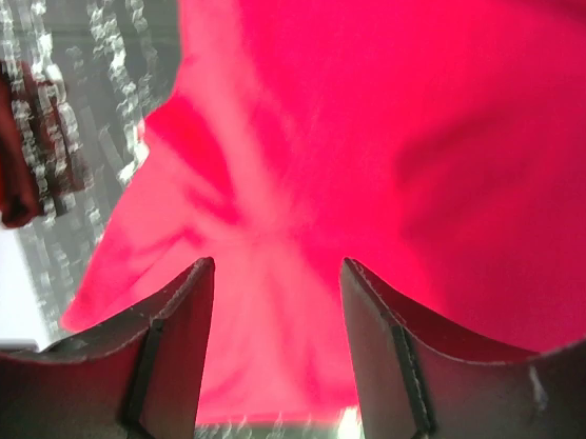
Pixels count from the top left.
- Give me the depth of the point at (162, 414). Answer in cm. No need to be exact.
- about 9 centimeters
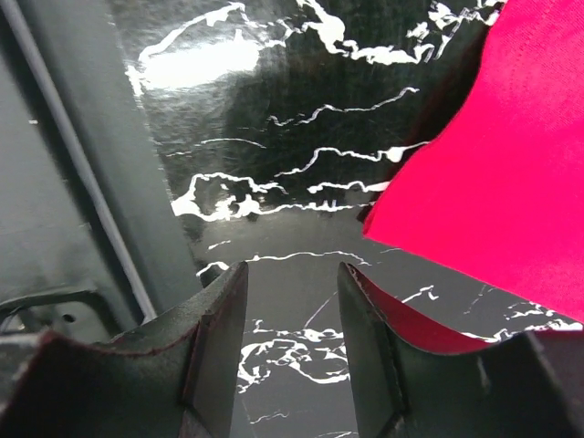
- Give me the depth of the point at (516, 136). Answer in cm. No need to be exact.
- about 15 centimeters
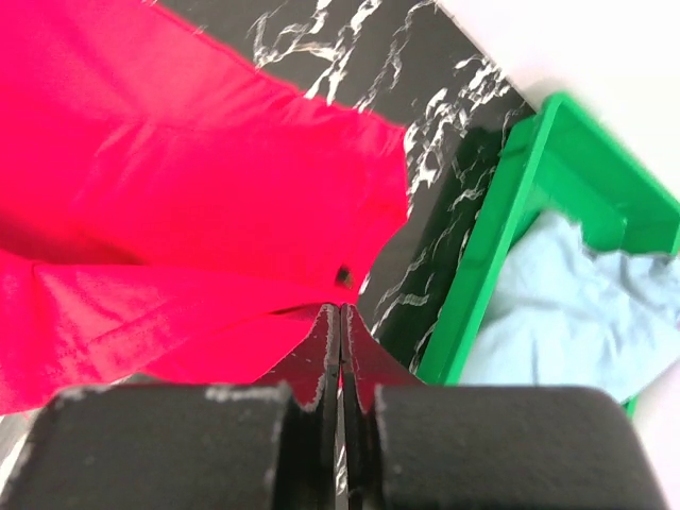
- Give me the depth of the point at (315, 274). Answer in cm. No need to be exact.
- about 35 centimeters
